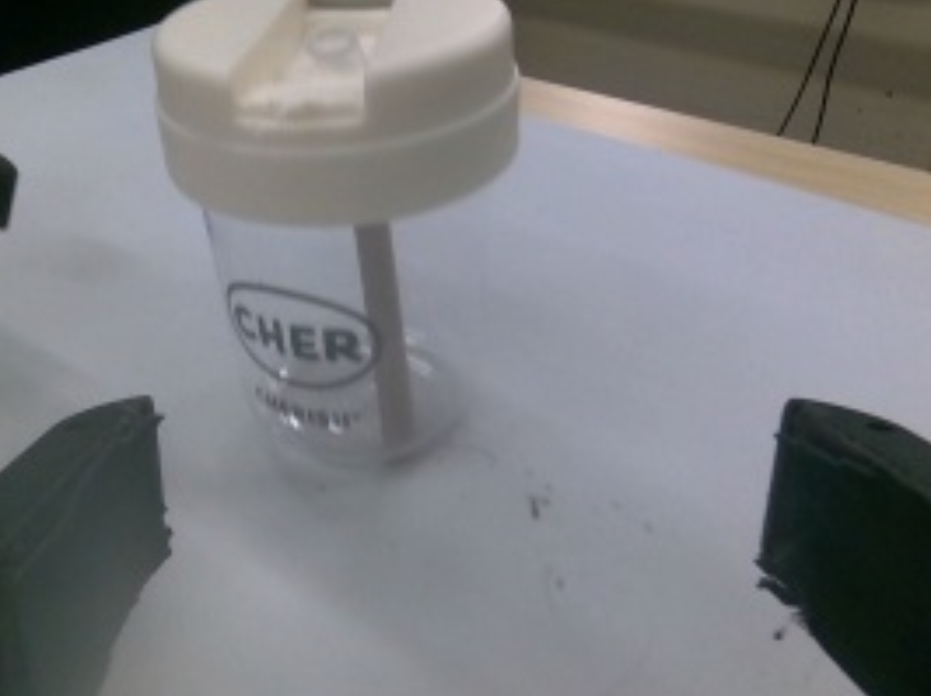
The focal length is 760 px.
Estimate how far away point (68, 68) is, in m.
0.50
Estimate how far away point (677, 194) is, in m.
0.33
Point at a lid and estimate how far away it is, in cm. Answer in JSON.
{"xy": [341, 78], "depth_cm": 14.4}
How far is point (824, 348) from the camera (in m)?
0.25
